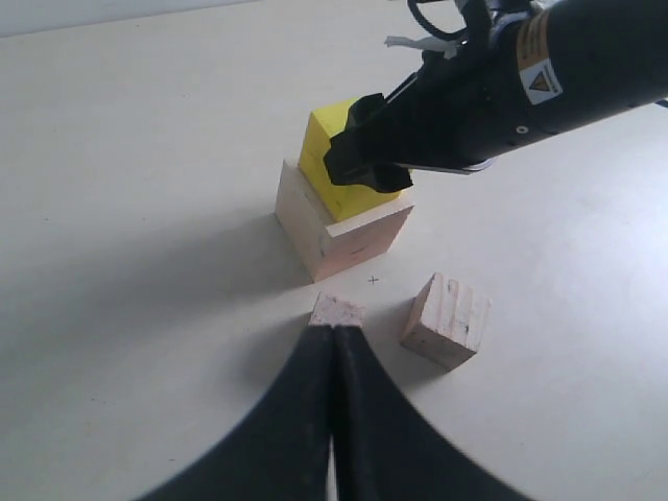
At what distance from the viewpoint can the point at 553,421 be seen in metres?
0.420

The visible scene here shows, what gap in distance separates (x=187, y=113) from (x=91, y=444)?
30.9 centimetres

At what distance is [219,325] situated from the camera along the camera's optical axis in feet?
1.345

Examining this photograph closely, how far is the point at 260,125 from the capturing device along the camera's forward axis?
1.723 ft

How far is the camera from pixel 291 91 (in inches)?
22.01

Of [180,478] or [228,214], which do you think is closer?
[180,478]

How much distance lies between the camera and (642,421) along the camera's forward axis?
1.423ft

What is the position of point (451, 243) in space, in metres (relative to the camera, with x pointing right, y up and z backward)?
(0.114, -0.016, -0.492)

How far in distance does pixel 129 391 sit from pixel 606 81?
1.153 feet

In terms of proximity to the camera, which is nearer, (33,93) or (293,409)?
(293,409)

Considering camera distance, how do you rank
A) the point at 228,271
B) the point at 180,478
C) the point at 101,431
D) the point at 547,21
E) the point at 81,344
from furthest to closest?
the point at 228,271, the point at 81,344, the point at 101,431, the point at 547,21, the point at 180,478

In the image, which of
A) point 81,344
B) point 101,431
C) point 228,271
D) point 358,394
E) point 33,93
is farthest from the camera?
point 33,93

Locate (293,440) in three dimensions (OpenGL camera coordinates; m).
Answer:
(-0.005, -0.030, -0.072)

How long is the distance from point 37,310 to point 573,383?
1.428 ft

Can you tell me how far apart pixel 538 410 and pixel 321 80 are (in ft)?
1.286

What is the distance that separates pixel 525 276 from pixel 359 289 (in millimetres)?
164

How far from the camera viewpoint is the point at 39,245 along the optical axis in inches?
16.42

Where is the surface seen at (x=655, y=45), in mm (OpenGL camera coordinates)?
(119, 67, -190)

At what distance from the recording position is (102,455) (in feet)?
1.146

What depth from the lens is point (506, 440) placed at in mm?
404

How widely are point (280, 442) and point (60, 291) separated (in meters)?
0.387

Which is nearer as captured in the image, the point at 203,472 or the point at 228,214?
the point at 203,472

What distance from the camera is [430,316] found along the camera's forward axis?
0.392 metres
